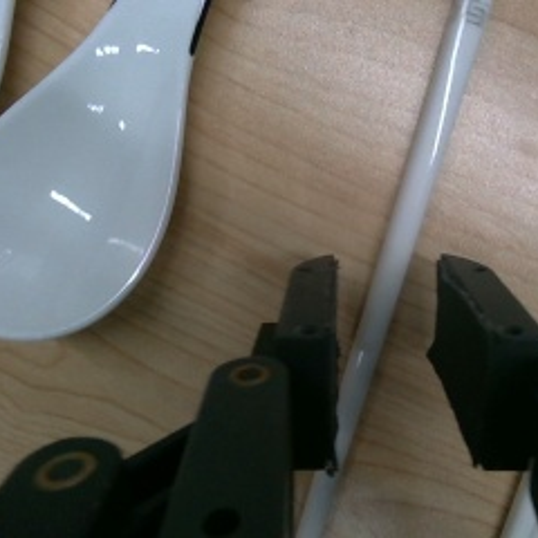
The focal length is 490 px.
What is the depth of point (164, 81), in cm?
9.8
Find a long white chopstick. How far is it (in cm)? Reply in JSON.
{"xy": [438, 108], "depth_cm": 11.0}
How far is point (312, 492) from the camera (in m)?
0.123
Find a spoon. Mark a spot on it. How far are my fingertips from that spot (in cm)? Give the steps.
Where the fingertips would meet: pixel (382, 304), depth ≈ 11.2 cm
Spoon: pixel (52, 205), depth ≈ 9.8 cm
Forward = object depth - fingertip depth = 9.8 - 11.2 = -1.4 cm
Right of the fingertips ≈ -6.8 cm
Down from the fingertips ≈ -2.1 cm
Distance = √(forward² + right² + down²) = √((-1.4)² + (-6.8)² + (-2.1)²) = 7.3 cm
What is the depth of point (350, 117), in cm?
11.1
